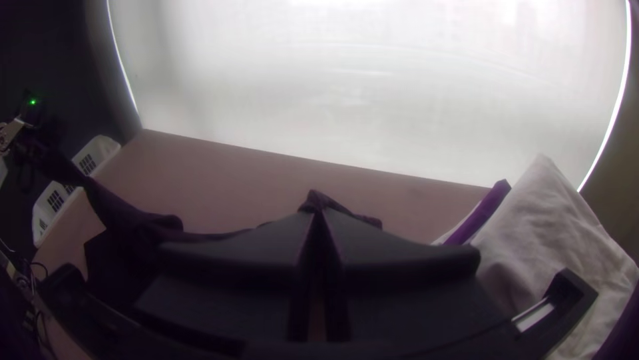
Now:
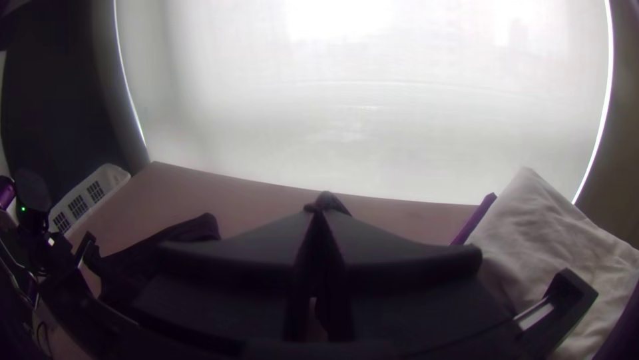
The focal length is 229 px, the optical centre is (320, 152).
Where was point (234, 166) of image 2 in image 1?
[227, 131]
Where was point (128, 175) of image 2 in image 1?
[118, 146]
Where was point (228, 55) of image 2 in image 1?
[220, 14]
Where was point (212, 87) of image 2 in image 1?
[203, 49]
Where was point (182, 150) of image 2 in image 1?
[174, 116]
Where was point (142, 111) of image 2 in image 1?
[133, 78]
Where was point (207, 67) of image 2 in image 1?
[198, 29]
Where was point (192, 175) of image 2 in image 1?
[182, 143]
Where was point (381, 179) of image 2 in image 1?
[381, 149]
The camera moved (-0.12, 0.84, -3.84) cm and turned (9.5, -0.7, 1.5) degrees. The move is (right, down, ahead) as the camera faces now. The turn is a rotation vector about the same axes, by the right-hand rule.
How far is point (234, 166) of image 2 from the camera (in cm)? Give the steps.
Match in image 1: (227, 131)
Lens distortion: small
With the camera's turn undone = (227, 131) rotated by (-9.5, 0.7, -1.5) degrees = (230, 171)
Disparity in y = 171 - 166 = 5 px, too small to triangulate
Depth ≈ 75.8 cm
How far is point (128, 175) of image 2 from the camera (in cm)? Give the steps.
Match in image 1: (118, 146)
Lens distortion: too large to triangulate
Depth ≈ 62.8 cm
